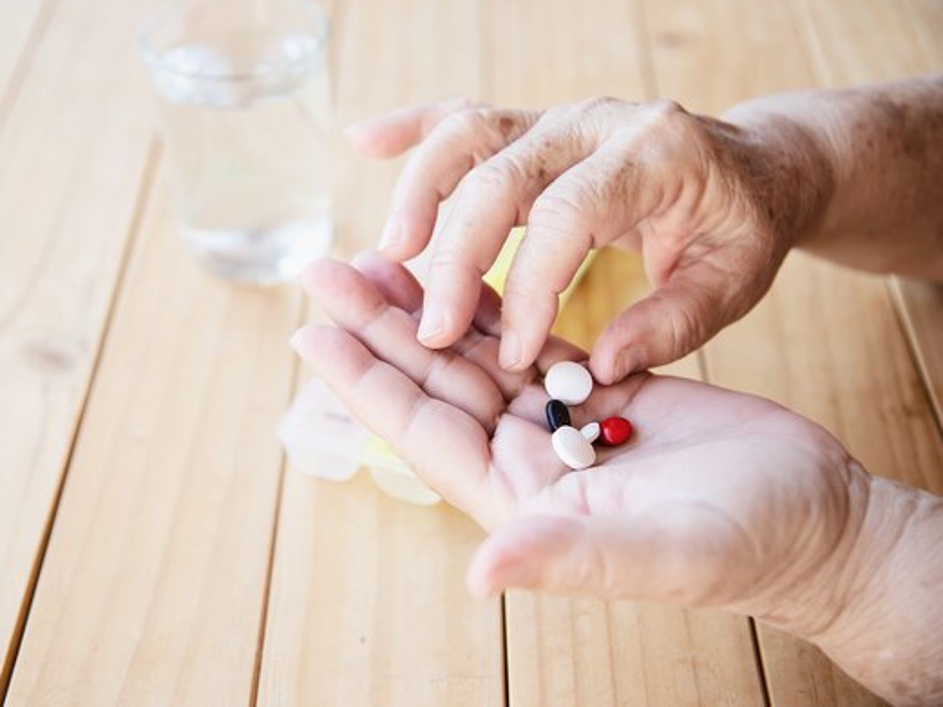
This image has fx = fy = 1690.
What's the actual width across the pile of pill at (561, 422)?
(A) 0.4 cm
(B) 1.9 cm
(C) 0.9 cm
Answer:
B
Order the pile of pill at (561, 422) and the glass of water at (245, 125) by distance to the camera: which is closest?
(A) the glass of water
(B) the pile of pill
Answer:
B
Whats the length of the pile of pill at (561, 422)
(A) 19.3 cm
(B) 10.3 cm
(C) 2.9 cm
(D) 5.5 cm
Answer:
C
